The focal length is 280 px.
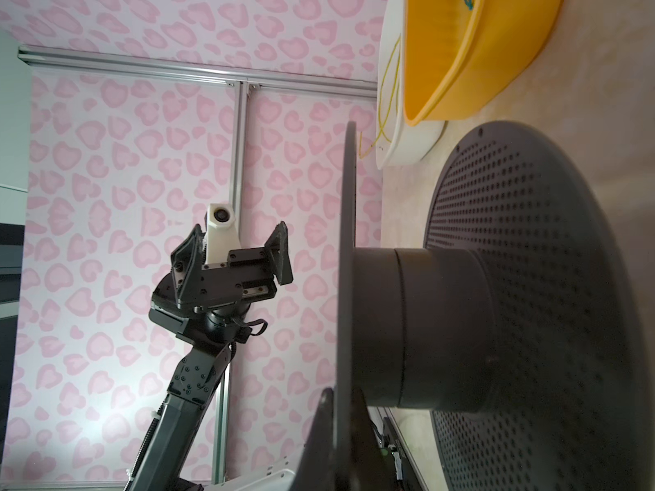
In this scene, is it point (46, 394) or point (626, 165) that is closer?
point (626, 165)

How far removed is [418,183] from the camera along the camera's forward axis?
43.9cm

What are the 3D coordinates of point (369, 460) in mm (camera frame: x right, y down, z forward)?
(10, 47, 63)

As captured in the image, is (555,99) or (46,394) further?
(46,394)

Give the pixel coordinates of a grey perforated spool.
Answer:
[544,298]

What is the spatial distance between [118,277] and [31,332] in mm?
253

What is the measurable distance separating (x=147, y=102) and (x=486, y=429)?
0.973 metres

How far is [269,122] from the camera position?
786mm

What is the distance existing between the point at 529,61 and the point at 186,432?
1.828 ft

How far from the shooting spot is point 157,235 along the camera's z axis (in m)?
0.772

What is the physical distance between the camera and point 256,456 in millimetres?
762

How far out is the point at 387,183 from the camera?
64.5 centimetres

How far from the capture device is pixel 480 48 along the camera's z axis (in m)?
0.186

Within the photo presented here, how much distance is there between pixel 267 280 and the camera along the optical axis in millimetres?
377

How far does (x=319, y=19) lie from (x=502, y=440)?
0.710 metres

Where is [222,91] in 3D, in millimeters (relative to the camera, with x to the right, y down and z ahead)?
(-292, -403, 783)

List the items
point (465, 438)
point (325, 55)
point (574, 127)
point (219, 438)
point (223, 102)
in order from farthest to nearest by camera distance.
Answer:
point (223, 102) → point (219, 438) → point (325, 55) → point (574, 127) → point (465, 438)

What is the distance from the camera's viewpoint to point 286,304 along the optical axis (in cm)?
77.5
